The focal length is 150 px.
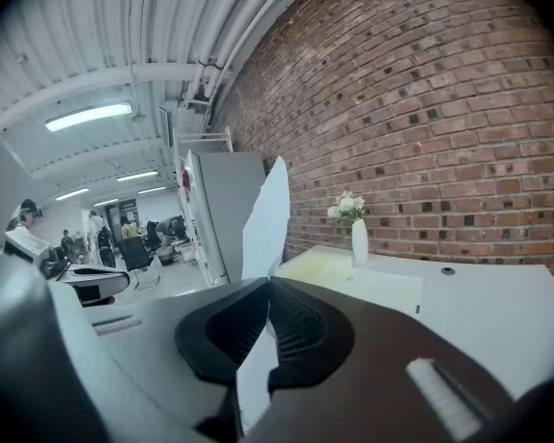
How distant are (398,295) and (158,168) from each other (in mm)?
5335

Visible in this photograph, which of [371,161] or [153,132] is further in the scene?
[153,132]

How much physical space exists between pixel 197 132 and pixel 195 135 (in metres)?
1.301

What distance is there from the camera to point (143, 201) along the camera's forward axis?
11.147 feet

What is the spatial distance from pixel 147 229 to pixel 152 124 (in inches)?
117.22

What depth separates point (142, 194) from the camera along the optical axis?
3.360 metres

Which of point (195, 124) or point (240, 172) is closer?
point (240, 172)

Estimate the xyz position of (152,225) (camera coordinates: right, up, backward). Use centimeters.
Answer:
(-369.0, -17.7, -350.2)

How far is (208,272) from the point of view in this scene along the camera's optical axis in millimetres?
1408

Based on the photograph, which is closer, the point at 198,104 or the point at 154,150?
the point at 198,104

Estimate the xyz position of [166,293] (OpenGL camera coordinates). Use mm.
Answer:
(-1772, -1211, -1900)

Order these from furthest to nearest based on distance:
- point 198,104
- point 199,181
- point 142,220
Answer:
point 142,220
point 198,104
point 199,181

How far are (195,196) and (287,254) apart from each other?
91.6 cm

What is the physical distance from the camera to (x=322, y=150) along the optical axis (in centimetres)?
76.0

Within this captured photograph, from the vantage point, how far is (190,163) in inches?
32.20

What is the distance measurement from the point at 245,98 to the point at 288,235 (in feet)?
4.640

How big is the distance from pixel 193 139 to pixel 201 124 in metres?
1.039

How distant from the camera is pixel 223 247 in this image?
3.114 ft

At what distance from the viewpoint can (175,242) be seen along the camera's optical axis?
344.9 centimetres

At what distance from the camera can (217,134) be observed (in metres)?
1.406

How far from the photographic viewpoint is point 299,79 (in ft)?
2.238

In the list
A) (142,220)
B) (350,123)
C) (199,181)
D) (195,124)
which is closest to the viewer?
(350,123)

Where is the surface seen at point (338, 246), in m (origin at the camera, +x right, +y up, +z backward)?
(0.382, -0.160, -0.872)
